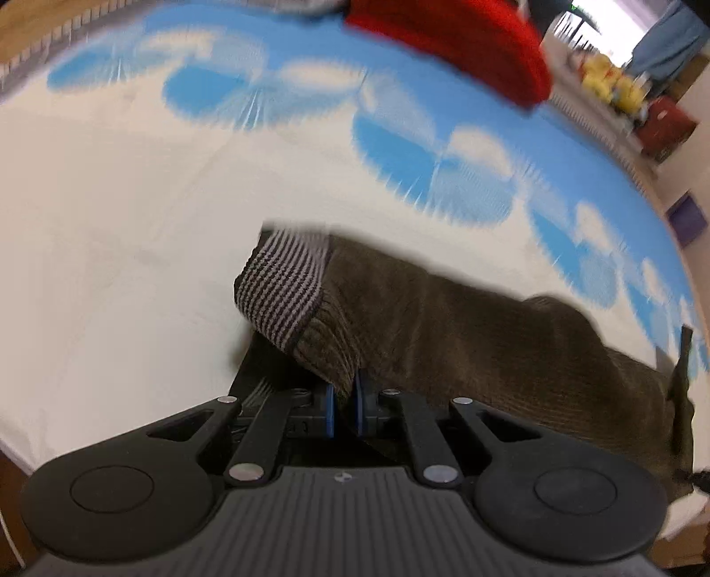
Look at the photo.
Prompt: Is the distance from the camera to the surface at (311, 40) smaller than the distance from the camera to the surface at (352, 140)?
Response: Nope

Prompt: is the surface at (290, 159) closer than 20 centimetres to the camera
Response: Nope

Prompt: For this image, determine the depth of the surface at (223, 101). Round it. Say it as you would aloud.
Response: Thirty-nine centimetres

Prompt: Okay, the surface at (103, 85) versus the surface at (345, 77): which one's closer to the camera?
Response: The surface at (103, 85)

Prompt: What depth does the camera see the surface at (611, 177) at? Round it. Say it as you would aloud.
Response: Eighty-one centimetres

